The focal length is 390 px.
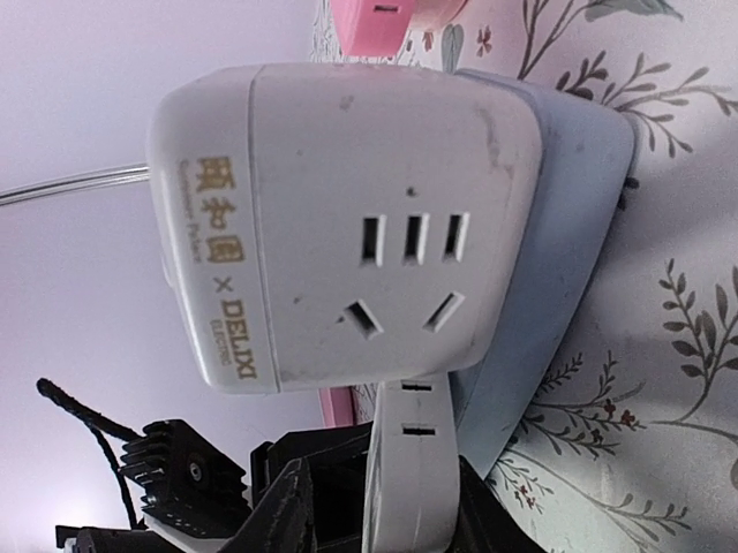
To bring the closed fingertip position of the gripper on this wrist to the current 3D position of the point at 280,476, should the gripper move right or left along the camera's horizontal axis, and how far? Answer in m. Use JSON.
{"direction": "left", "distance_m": 0.022}

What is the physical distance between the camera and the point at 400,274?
0.061m

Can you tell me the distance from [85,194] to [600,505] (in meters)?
1.050

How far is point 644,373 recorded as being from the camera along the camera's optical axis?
0.070 metres

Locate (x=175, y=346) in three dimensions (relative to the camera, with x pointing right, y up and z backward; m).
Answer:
(-0.404, -0.150, -0.740)

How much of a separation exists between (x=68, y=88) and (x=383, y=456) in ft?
2.515

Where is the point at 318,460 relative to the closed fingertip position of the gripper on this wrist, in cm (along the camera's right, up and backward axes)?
(-2.8, -4.4, -9.3)

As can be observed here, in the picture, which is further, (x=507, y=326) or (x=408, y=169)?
(x=507, y=326)

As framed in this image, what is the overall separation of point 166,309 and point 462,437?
31.28 inches

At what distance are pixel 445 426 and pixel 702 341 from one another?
0.056 m

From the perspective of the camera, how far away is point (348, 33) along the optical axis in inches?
4.17

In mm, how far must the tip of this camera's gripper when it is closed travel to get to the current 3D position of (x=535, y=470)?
58

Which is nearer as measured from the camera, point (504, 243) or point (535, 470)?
point (504, 243)

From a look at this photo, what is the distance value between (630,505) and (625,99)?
3.73 inches

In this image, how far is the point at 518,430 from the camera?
4.80 inches

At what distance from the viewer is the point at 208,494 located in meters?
0.124

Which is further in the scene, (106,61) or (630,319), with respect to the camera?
(106,61)

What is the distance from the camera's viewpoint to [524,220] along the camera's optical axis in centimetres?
6.1

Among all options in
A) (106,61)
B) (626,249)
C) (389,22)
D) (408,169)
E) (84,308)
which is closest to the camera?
(408,169)

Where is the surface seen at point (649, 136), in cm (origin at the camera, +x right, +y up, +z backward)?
(5.6, 2.8, -6.2)

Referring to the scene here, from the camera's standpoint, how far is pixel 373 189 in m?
0.052

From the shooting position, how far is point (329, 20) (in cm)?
36.6

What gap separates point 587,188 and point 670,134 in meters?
0.022

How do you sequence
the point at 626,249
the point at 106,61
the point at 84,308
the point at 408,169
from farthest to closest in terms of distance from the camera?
the point at 84,308 → the point at 106,61 → the point at 626,249 → the point at 408,169

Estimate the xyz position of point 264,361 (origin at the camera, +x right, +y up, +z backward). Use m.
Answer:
(-0.018, -0.015, -0.065)

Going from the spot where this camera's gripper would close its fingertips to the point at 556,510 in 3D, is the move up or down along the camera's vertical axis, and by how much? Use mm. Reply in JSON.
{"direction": "down", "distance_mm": 23}

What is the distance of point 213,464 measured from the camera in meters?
0.138
